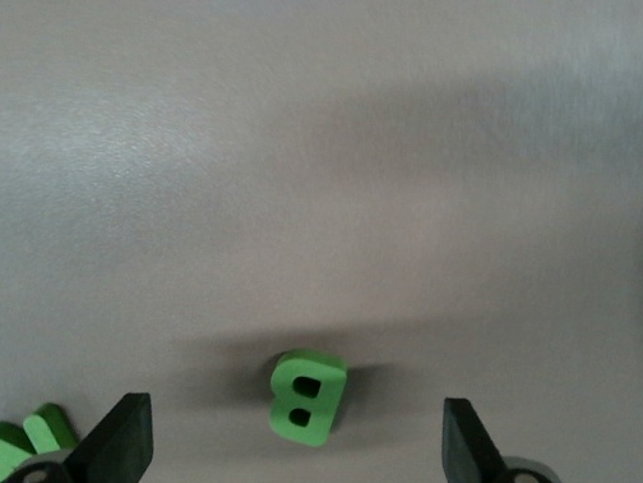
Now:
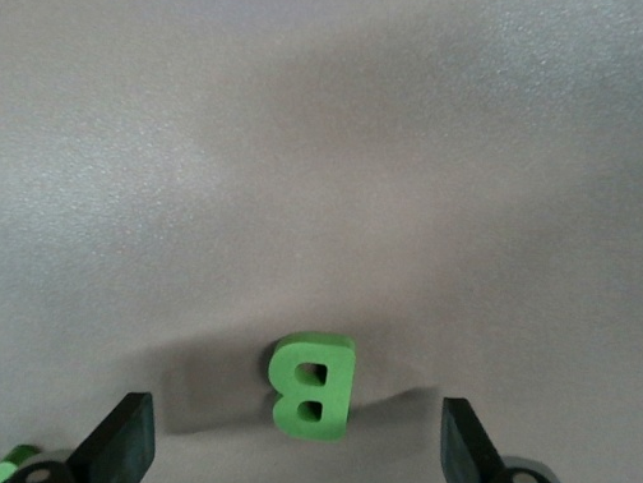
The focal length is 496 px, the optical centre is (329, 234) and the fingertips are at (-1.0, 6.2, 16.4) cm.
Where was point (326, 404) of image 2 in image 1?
[315, 413]
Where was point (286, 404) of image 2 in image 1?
[281, 408]
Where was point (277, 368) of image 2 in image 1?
[278, 377]
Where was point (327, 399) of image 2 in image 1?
[316, 409]
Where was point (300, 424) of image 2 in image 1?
[290, 427]
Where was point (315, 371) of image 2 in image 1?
[310, 384]
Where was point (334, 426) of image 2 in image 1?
[319, 432]
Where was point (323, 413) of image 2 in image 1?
[310, 420]
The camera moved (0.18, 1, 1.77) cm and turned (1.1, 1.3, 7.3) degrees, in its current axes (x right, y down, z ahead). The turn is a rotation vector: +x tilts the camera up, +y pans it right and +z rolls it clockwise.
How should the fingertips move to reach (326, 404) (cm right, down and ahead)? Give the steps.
Same point in image 1: (315, 413)
Lens distortion: small, but the shift is too small to rely on once the turn is undone
Depth by eye ≈ 14.8 cm
Right of the camera = (x - centre x) · depth / focal length = (326 - 329) · 14.8 / 496 = -0.1 cm
Down from the camera = (y - centre y) · depth / focal length = (404 - 234) · 14.8 / 496 = 5.1 cm
Offset = (right, down, depth) - fingertips = (-0.1, 5.1, 14.8) - (-1.0, 6.2, 16.4) = (0.9, -1.1, -1.6) cm
Between the fingers? maybe
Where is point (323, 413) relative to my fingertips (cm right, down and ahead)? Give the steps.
Same point in image 1: (310, 420)
Lens distortion: small, but the shift is too small to rely on once the turn is undone
Depth by eye ≈ 14.9 cm
Right of the camera = (x - centre x) · depth / focal length = (323 - 329) · 14.9 / 496 = -0.2 cm
Down from the camera = (y - centre y) · depth / focal length = (413 - 234) · 14.9 / 496 = 5.4 cm
Offset = (right, down, depth) - fingertips = (-0.2, 5.4, 14.9) - (-1.0, 6.2, 16.4) = (0.8, -0.8, -1.5) cm
Between the fingers? yes
